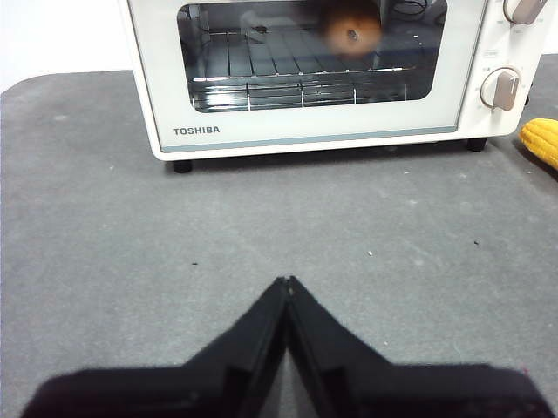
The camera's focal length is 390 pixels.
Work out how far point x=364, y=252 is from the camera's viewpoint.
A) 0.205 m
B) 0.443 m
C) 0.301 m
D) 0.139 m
C) 0.301 m
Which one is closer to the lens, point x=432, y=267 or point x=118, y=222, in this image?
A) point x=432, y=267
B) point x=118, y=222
A) point x=432, y=267
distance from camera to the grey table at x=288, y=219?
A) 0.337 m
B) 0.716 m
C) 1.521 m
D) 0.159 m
A) 0.337 m
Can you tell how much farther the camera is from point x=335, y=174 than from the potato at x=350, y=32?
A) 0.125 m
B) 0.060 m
B) 0.060 m
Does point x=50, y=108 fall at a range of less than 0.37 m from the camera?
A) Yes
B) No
B) No
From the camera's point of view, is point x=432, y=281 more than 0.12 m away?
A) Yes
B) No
A) Yes
